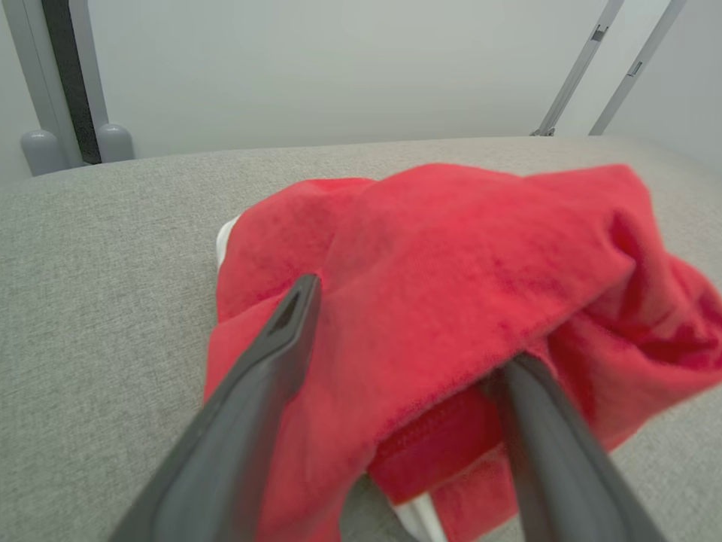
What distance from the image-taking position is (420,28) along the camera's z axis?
628 mm

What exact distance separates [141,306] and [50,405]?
0.051 meters

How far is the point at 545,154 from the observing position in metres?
0.448

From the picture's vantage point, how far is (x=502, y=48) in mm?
748

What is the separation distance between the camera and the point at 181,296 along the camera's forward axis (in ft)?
0.611

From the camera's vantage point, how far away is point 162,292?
18.7cm

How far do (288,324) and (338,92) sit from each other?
2.111ft

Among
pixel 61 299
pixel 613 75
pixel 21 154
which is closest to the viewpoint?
pixel 61 299

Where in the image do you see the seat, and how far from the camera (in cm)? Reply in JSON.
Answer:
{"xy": [65, 300], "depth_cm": 17.9}

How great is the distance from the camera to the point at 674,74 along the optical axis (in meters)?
0.734

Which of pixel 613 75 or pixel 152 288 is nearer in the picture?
pixel 152 288

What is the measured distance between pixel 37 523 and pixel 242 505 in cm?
11.0

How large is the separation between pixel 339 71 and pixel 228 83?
0.182 m

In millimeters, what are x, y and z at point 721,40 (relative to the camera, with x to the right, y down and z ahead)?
(731, -472, 643)

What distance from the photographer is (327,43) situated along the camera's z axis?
572 millimetres

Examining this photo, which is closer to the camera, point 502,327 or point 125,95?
point 502,327

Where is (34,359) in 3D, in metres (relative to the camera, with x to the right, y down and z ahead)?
(-0.135, 0.037, 0.158)

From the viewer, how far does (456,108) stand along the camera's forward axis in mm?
808
